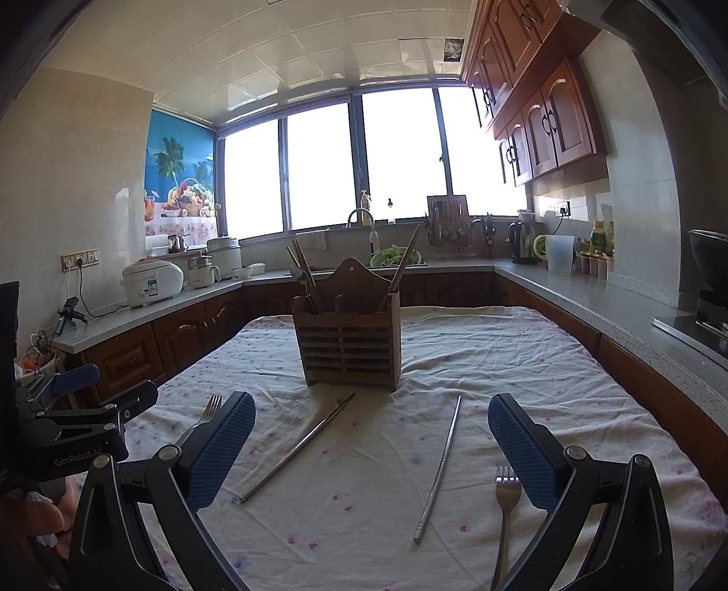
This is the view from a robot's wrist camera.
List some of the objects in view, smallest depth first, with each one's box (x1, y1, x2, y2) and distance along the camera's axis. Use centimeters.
- silver fork: [490, 464, 522, 591], 17.7 cm
- silver fork: [175, 395, 222, 446], 34.6 cm
- wooden utensil holder: [292, 259, 401, 391], 38.8 cm
- white plastic pitcher: [534, 235, 575, 274], 91.4 cm
- sauce bottle: [590, 220, 607, 255], 92.1 cm
- white rice cooker: [120, 259, 183, 308], 103.3 cm
- electric kettle: [508, 211, 539, 265], 127.4 cm
- white rice cooker: [207, 237, 243, 279], 174.3 cm

